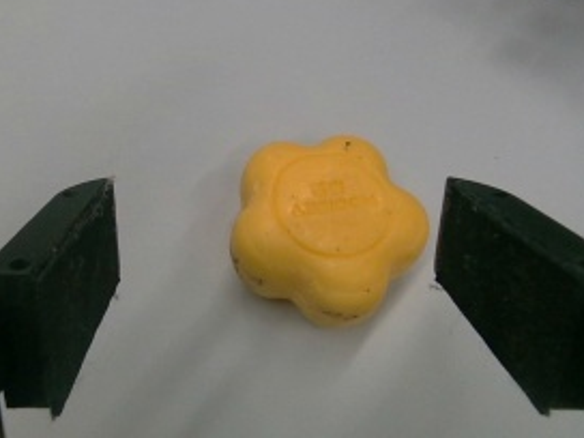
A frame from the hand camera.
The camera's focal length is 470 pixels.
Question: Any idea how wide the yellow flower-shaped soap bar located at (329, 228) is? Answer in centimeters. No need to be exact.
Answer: 6

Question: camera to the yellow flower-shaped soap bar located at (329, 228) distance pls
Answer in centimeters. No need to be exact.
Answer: 14

